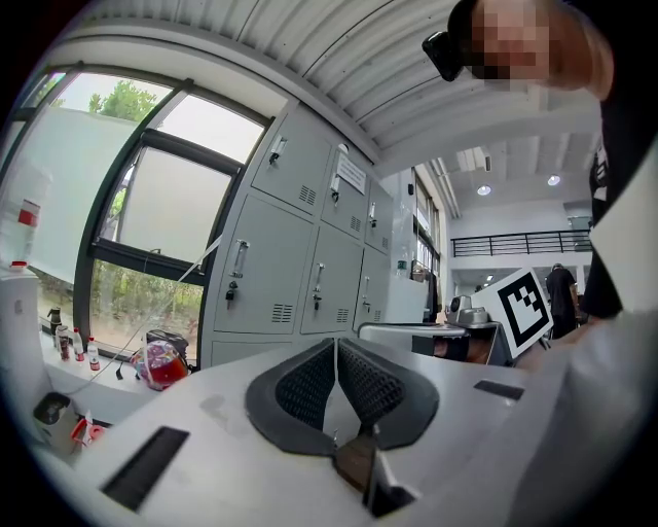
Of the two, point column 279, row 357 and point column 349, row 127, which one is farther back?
point column 349, row 127

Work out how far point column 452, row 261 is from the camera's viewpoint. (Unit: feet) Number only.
18.2

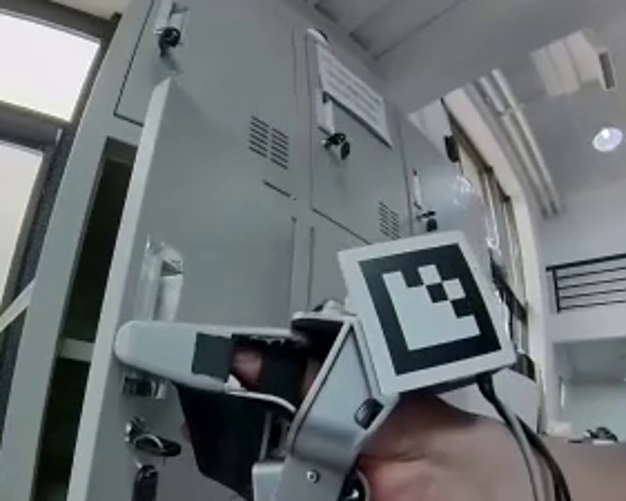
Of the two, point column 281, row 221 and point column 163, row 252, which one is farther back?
point column 281, row 221

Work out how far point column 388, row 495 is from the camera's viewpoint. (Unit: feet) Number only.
0.5

